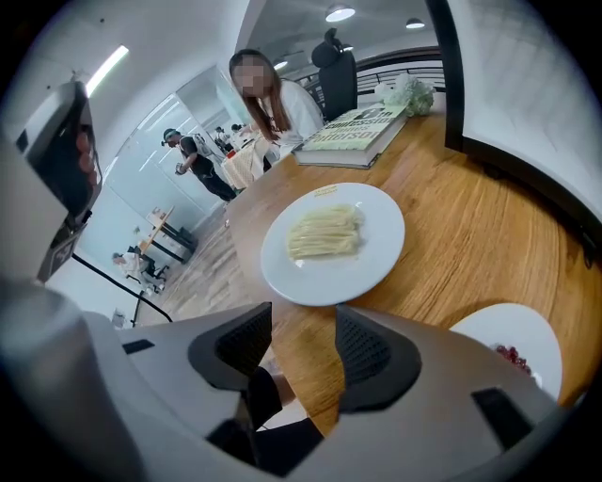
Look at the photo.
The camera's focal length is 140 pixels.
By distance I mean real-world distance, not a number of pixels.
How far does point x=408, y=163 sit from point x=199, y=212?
321.6 cm
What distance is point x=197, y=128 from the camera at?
189.9 cm
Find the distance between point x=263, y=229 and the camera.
22.3 cm
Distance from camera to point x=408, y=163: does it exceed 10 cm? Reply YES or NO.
YES
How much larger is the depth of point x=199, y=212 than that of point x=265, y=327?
239.6 cm
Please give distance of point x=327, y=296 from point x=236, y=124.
400.3 cm
